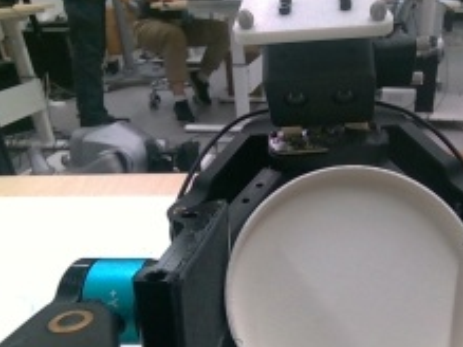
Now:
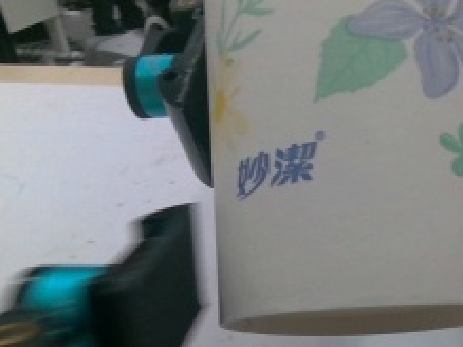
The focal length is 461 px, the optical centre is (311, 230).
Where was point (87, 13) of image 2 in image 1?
[72, 103]
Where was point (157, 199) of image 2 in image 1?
hidden
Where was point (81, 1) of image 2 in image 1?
[66, 92]
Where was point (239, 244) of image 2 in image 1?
moved
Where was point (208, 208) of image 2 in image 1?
hidden
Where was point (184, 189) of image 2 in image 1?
hidden
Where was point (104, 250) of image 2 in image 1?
out of view
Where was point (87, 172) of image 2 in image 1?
hidden
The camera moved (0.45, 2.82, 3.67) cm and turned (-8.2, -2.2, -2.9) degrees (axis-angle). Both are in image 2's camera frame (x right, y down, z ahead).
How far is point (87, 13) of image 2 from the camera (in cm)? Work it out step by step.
Match in image 1: (72, 103)
Lens distortion: small
Corrected for the turn = (72, 103) rotated by (8.2, 2.2, 2.9) degrees = (91, 20)
Parallax in y = 20 − 13 = 7 px, too small to triangulate
Depth ≈ 247.7 cm
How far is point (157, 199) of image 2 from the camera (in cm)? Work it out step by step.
Match in image 1: hidden, so can't triangulate
Depth ≈ 33.1 cm
